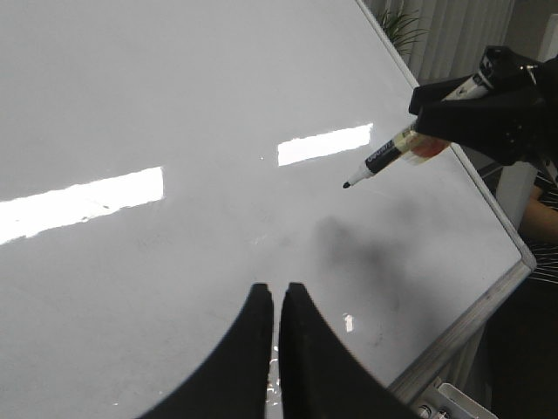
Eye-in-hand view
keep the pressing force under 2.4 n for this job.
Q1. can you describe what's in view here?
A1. a large, pale, shiny surface fills most of the view, with bright light reflections across it. on the right, a dark gripper or gloved hand reaches in with something held over the surface. two dark gripper fingers show at the bottom, and there's a bit of green plant at the top right.

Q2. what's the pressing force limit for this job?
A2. 2.4 n

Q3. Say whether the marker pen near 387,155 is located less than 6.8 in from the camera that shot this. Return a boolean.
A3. False

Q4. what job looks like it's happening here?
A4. it looks like someone or something is about to write on a whiteboard with a marker.

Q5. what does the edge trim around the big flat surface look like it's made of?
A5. it looks like grey metal, maybe aluminium.

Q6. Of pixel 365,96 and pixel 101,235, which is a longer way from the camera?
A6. Pixel 365,96

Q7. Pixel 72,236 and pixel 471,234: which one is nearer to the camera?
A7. Pixel 72,236

